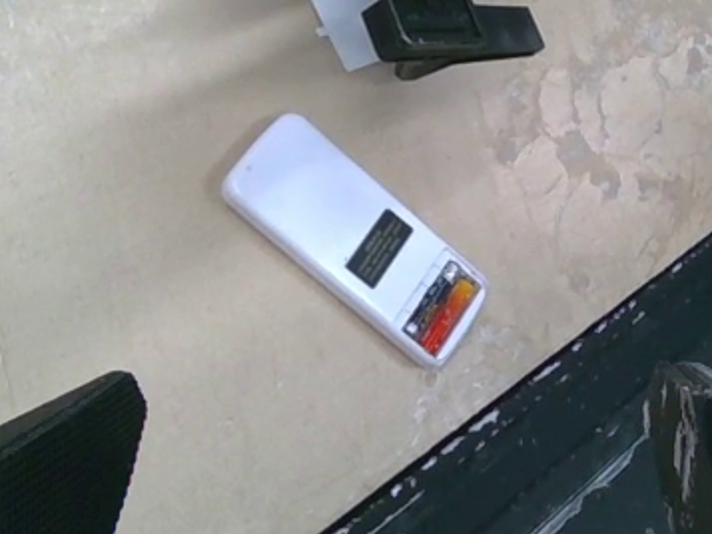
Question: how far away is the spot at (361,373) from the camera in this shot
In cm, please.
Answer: 40.3 cm

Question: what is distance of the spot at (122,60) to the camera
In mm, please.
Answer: 392 mm

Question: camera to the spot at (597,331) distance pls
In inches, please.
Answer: 18.0 in

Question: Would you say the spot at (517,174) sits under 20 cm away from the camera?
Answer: no

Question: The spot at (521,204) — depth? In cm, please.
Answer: 45.6 cm

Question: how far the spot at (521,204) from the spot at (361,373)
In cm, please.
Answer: 13.1 cm

